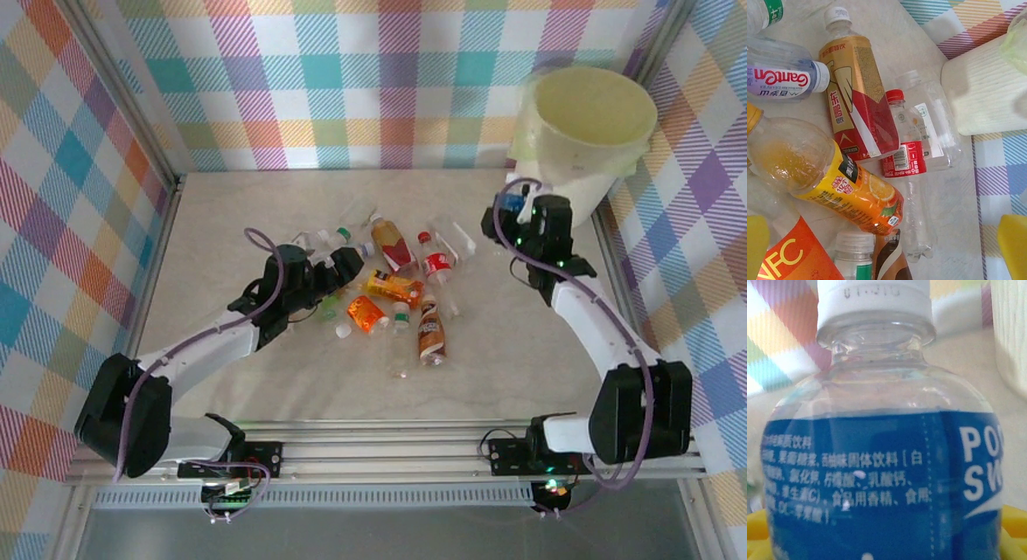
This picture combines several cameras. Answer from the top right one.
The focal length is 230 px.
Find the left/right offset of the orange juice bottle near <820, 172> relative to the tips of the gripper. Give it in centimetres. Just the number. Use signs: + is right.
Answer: -5.2
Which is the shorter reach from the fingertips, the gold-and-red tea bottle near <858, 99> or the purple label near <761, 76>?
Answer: purple label
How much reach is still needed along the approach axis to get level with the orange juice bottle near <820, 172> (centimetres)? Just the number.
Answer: 9.5
